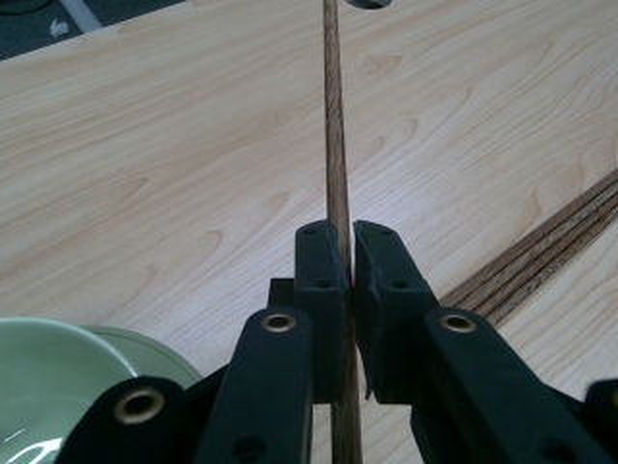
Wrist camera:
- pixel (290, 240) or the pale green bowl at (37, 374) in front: pale green bowl at (37, 374)
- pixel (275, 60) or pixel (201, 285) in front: pixel (201, 285)
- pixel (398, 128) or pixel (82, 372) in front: pixel (82, 372)
